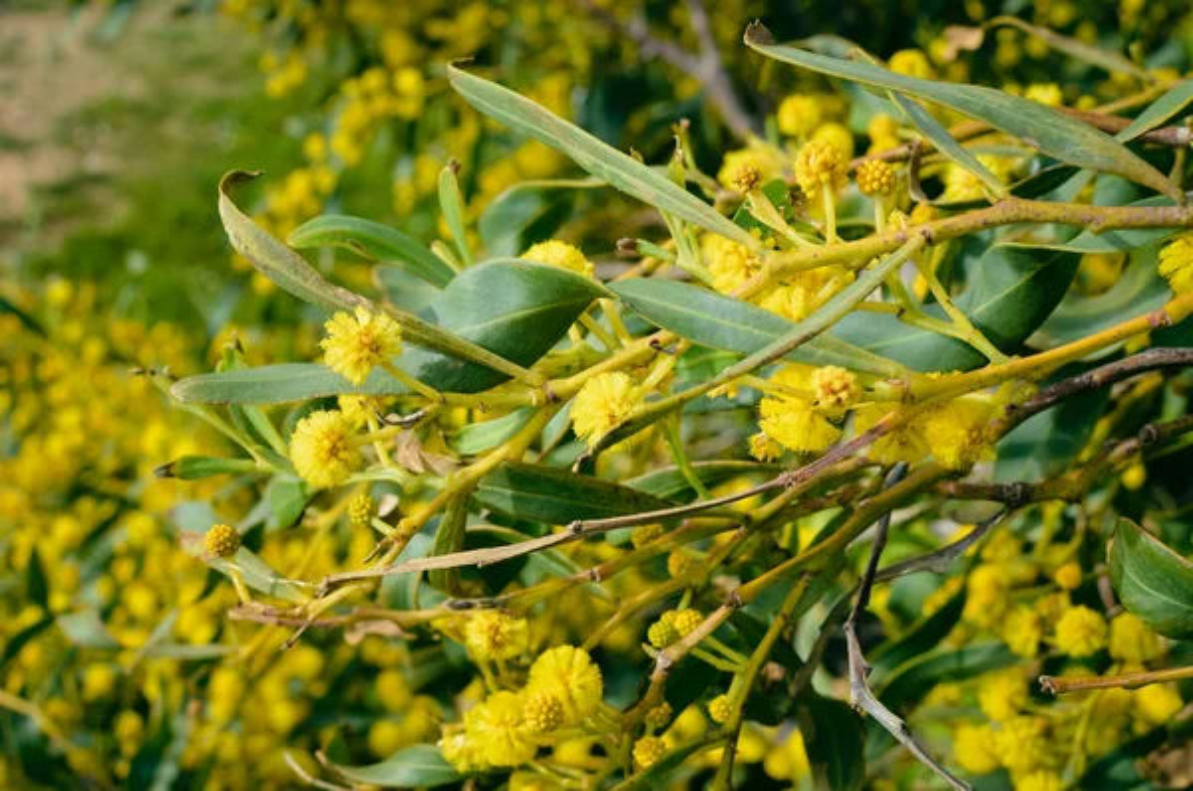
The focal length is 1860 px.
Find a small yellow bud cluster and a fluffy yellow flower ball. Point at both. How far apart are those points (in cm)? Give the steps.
Small yellow bud cluster: pixel (325, 450), depth ≈ 29.5 cm
Fluffy yellow flower ball: pixel (360, 342), depth ≈ 27.4 cm
Difference across the image ≈ 1.8 cm
Depth difference = 29.5 - 27.4 = 2.1 cm
Straight-line distance = sqrt(difference across the image^2 + depth difference^2) = sqrt(1.8^2 + 2.1^2) = 2.8 cm
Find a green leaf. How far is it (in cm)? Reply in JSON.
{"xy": [462, 311], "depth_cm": 28.7}
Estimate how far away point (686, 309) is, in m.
0.27
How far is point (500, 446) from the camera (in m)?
0.30
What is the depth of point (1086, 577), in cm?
37.7
